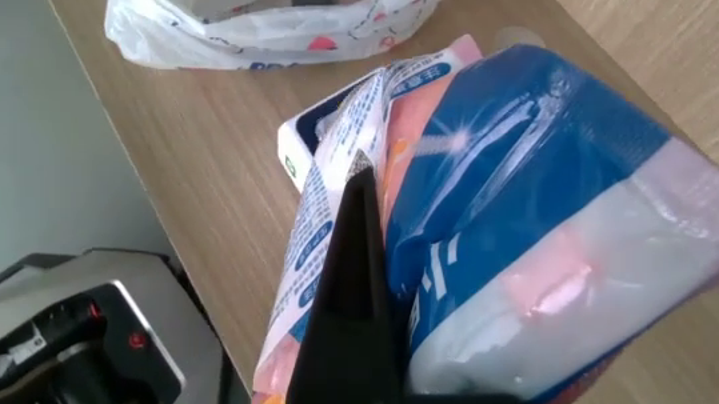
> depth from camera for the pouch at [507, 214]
2.6 in
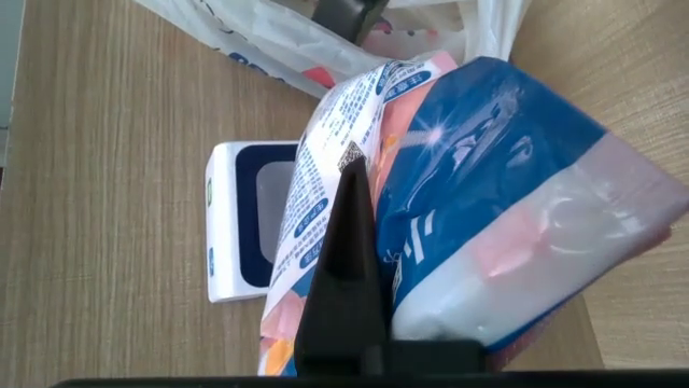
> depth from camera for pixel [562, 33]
14.1 in
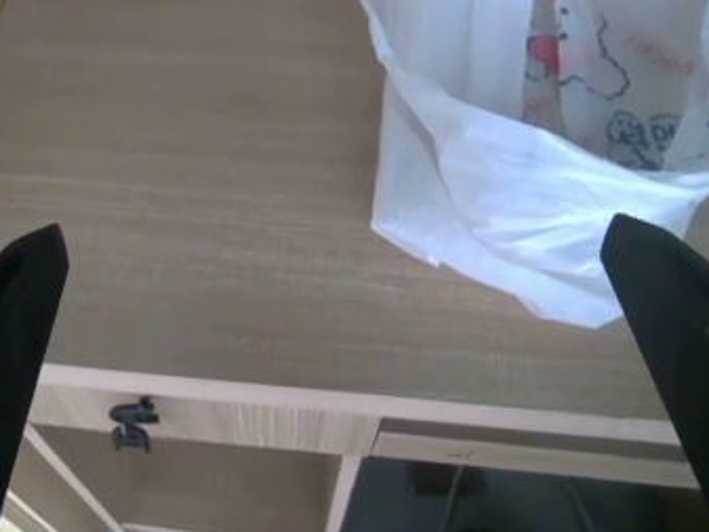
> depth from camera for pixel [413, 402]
14.7 in
